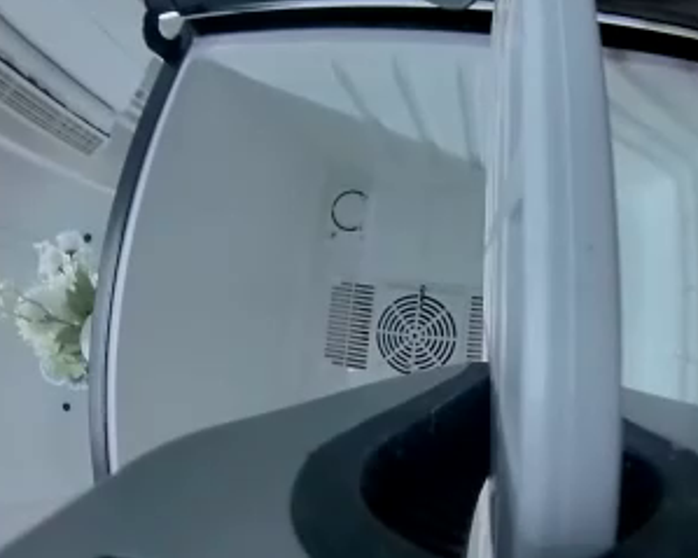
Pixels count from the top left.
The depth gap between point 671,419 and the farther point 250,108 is 8.5 inches.
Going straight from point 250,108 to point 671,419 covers 12.2 inches.
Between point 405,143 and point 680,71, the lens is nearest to point 680,71.
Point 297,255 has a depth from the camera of 15.3 inches.
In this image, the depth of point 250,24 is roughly 8.0 inches.
